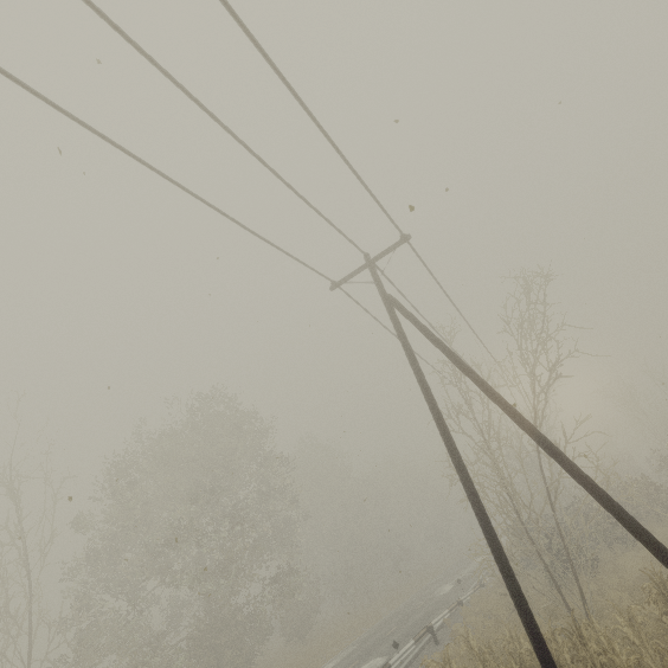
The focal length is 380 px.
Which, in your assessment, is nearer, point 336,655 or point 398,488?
point 336,655

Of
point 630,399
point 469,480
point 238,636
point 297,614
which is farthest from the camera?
point 630,399

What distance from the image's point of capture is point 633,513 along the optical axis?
76.1 feet

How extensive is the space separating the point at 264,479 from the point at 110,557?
991cm

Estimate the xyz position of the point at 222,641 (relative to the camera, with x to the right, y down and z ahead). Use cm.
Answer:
(-719, 1993, 2386)

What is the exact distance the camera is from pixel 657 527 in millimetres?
20942

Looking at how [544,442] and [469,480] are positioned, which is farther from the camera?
[469,480]

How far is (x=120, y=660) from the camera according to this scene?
19.9m

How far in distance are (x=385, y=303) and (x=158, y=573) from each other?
2271 cm

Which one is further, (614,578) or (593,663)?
(614,578)

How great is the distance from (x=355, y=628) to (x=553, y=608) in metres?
19.1

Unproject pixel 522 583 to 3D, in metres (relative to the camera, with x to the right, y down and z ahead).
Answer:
(10.90, 14.51, 21.36)

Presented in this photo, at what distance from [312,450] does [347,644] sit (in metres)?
22.3

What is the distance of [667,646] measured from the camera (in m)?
8.86

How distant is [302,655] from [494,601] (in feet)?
49.8

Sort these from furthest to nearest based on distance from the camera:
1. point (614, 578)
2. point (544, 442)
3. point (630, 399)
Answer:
point (630, 399) > point (614, 578) > point (544, 442)

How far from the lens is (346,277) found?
12.1 metres

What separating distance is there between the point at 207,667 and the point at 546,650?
24089 mm

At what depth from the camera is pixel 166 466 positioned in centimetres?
2464
